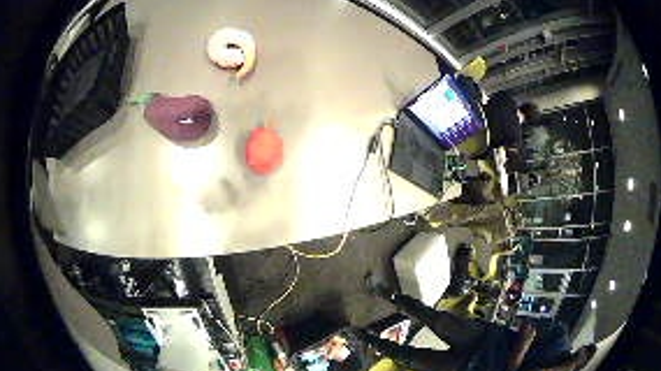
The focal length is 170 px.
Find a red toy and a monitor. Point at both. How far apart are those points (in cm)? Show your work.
Red toy: pixel (263, 149), depth ≈ 31.2 cm
Monitor: pixel (444, 110), depth ≈ 60.0 cm
Gap in the image plane ≈ 58.7 cm
Depth gap = 60.0 − 31.2 = 28.8 cm
Total distance = √(gap in the image plane² + depth gap²) = √(58.7² + 28.8²) = 65.4 cm
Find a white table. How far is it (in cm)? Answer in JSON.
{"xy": [323, 82], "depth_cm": 46.7}
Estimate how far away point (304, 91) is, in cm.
43.4
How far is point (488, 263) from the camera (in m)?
2.18
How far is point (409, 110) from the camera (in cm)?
62.3
